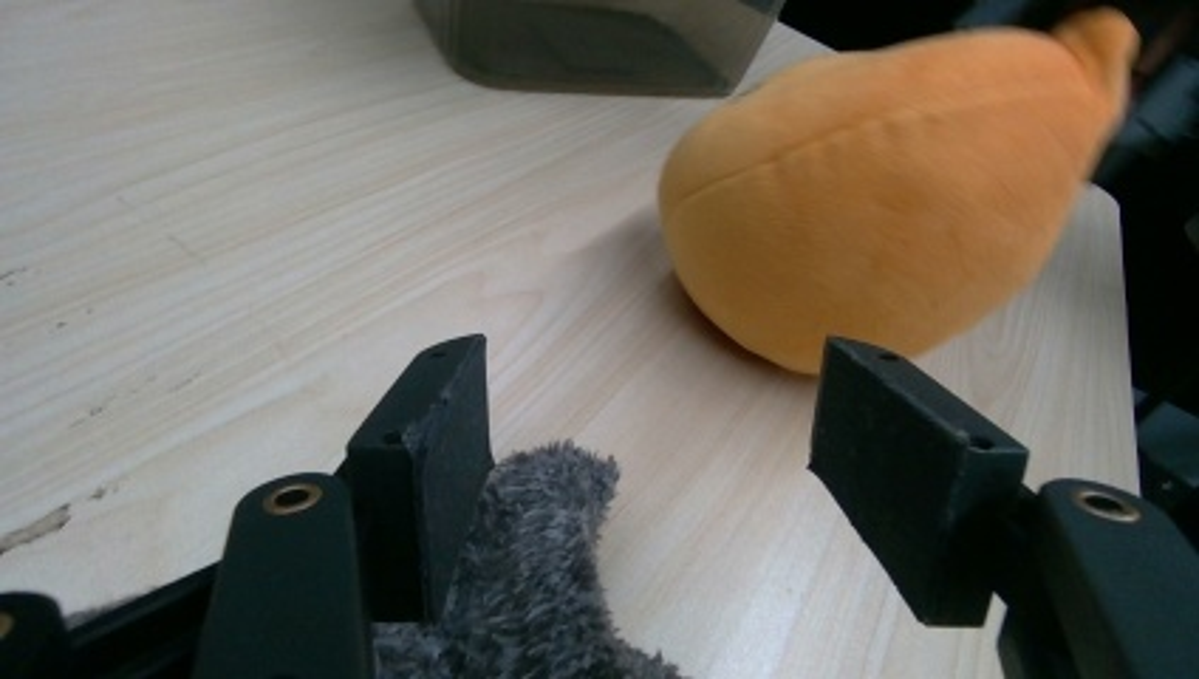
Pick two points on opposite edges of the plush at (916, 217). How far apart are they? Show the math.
Actual size ≈ 9.7 cm
Opposite edges: (884, 50), (941, 341)
Apparent size = √((941 − 884)² + (341 − 50)²) = 297 px
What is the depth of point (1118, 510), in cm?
6.3
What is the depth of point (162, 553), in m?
0.142
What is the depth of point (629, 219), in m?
0.283
